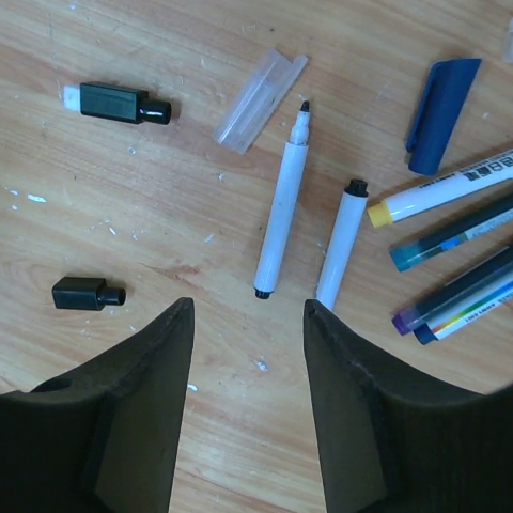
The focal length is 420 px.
Which side of centre, left or right, is the only one the blue cap located at (450, 79) is present in? right
Taking max over x of the image's centre point and the blue cap located at (450, 79), which would be picked, the centre or the object? the object
